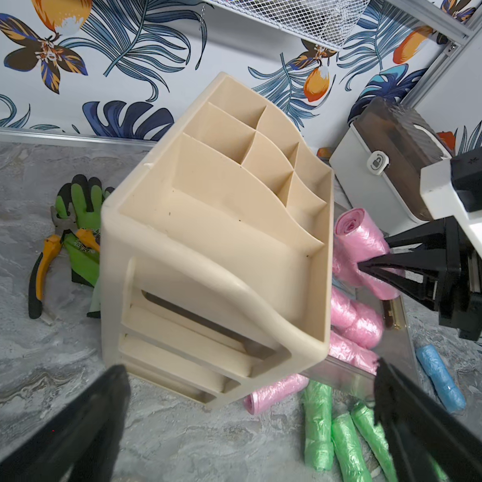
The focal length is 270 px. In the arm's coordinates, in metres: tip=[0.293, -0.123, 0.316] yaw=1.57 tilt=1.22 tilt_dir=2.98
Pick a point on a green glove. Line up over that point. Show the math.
Green glove: pixel (83, 200)
Going straight down, the gripper lands at: (148, 448)
Offset right in the picture ≈ -0.171 m
Offset up in the picture ≈ 0.287 m
Picture right, in the arm's axes = (cos(yaw), sin(yaw)) = (cos(1.57), sin(1.57)) = (0.001, 1.000)
Picture up, in the arm's axes = (-sin(yaw), cos(yaw)) = (-1.000, 0.001)
Move = offset right × picture right + offset up × picture up = -0.171 × (0.001, 1.000) + 0.287 × (-1.000, 0.001) = (-0.287, -0.171) m
Goal = tip + move = (0.293, -0.123) + (-0.287, -0.171) = (0.006, -0.294) m
Distance to move = √((-0.287)² + (-0.171)²) = 0.334 m
Lined up to begin with (within 0.02 m)? 0.334 ≥ 0.02, so no
